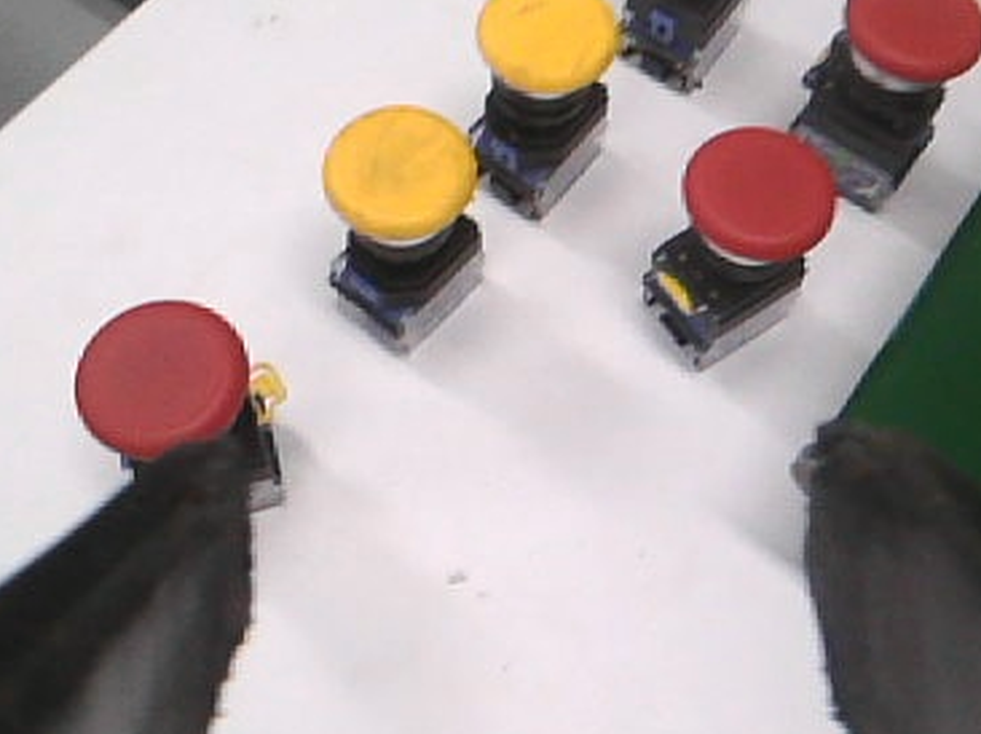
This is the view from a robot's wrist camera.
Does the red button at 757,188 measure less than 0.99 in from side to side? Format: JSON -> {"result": false}
